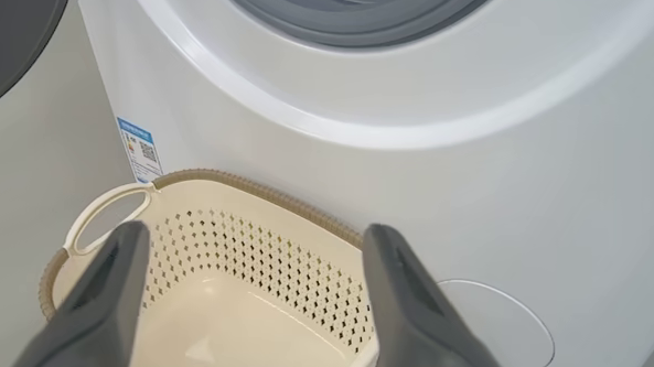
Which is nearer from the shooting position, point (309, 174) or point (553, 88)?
point (553, 88)

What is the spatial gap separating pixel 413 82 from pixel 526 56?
0.08m

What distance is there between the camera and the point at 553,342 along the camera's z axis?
426 millimetres

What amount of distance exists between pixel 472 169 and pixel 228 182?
0.24 m

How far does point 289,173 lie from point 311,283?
0.11 metres

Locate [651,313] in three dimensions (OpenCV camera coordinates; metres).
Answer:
(0.193, 0.077, 0.363)

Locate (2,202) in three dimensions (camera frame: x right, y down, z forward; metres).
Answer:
(-0.433, 0.027, 0.673)

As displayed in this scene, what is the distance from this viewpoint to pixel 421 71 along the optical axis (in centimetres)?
37.7

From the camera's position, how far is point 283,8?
41.2cm

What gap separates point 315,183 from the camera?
0.48m

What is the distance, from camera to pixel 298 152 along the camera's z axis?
470mm

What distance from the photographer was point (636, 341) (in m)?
0.38

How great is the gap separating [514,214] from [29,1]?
0.41 meters

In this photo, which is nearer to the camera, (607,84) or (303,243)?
(607,84)

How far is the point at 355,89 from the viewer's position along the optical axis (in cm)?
41.6

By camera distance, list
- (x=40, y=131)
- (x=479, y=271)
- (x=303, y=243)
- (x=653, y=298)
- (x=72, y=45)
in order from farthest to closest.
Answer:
1. (x=72, y=45)
2. (x=40, y=131)
3. (x=303, y=243)
4. (x=479, y=271)
5. (x=653, y=298)

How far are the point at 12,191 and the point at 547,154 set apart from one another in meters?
0.65

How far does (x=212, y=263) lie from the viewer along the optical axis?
0.59m

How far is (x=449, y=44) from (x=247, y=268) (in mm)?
327

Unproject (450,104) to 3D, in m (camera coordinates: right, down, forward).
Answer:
(0.080, -0.053, 0.376)

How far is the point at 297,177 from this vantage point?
49.1cm

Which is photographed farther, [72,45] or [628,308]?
[72,45]

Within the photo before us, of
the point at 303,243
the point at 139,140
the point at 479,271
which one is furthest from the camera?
the point at 139,140
